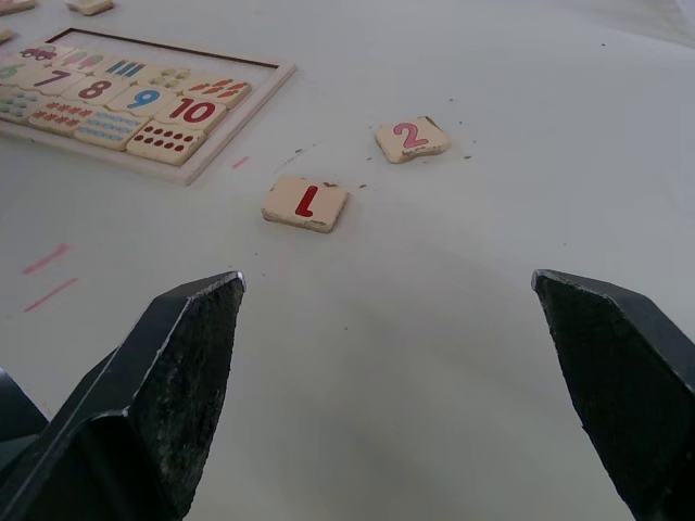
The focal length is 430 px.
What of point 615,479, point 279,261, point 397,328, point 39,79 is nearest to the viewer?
point 615,479

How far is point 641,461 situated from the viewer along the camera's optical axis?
0.066 m

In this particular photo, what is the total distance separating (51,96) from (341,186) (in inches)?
8.03

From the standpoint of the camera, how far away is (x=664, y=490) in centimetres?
6.1

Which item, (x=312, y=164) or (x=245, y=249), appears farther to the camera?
(x=312, y=164)

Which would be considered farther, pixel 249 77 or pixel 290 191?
pixel 249 77

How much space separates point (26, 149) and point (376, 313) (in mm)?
221

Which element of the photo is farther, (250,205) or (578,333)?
(250,205)

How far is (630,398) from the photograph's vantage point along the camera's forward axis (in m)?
0.068

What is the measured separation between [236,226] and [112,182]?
7.6 cm

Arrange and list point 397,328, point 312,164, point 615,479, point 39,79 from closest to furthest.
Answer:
point 615,479, point 397,328, point 312,164, point 39,79

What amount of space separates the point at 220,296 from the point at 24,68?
1.018ft

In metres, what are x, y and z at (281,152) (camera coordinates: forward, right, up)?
(0.230, -0.035, 0.059)

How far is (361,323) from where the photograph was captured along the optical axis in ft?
0.530

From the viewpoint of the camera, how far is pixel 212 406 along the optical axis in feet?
0.261

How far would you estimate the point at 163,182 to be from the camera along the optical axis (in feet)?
0.709

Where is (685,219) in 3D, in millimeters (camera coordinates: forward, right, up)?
(192, 157, 19)

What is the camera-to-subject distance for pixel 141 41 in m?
0.309

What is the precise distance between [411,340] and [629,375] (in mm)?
90

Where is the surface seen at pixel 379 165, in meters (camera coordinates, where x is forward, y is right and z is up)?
(0.221, 0.017, 0.049)

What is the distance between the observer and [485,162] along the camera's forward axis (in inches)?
8.70

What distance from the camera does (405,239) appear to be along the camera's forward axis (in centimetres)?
18.9

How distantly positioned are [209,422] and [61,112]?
257 millimetres
